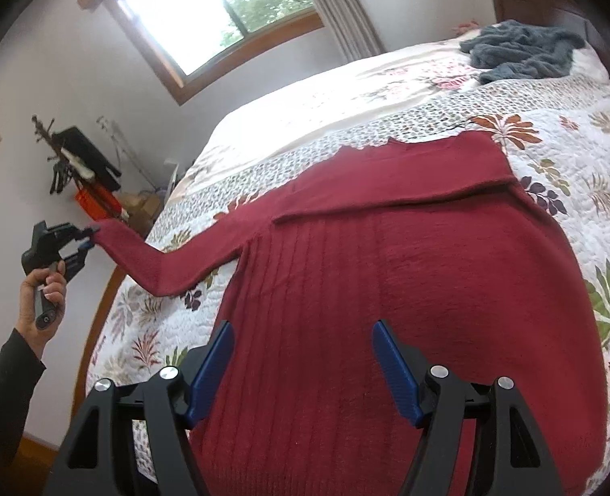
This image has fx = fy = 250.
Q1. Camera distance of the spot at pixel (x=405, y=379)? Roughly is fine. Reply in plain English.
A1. Measured from the camera, the spot at pixel (x=405, y=379) is 70 mm away.

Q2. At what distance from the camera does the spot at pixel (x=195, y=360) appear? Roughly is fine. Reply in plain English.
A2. From the lens, the spot at pixel (x=195, y=360) is about 79 mm away.

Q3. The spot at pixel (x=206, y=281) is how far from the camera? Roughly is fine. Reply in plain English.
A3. By my estimate, the spot at pixel (x=206, y=281) is 407 mm from the camera.

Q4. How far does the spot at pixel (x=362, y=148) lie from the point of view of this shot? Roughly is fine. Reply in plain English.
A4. Measured from the camera, the spot at pixel (x=362, y=148) is 507 mm away.

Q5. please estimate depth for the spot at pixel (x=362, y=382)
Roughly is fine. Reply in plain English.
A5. The z-distance from the camera to the spot at pixel (x=362, y=382) is 203 mm.

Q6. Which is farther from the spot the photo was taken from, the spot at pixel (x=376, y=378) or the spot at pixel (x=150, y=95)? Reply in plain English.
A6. In terms of distance to the camera, between the spot at pixel (x=376, y=378) and the spot at pixel (x=150, y=95) the larger belongs to the spot at pixel (x=150, y=95).

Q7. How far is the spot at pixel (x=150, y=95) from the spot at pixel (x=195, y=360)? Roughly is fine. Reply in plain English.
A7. The Euclidean distance from the spot at pixel (x=150, y=95) to the spot at pixel (x=195, y=360) measures 2536 mm.

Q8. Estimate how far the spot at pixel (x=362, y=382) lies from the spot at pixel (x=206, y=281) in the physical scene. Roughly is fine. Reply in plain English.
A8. The 3D distance between the spot at pixel (x=206, y=281) and the spot at pixel (x=362, y=382) comes to 313 mm.

